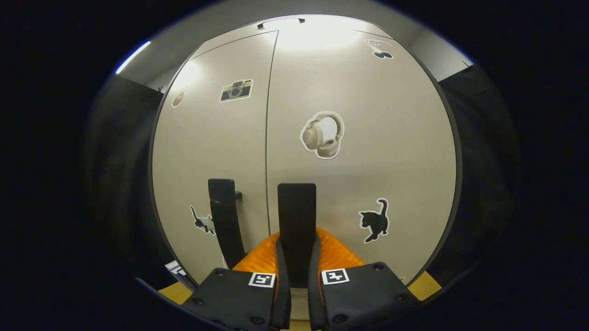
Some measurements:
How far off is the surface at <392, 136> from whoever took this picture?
13.1 cm
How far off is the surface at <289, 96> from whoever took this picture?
14.9 cm
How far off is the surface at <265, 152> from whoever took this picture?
15.3 cm
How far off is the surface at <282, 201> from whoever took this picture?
11.0 cm
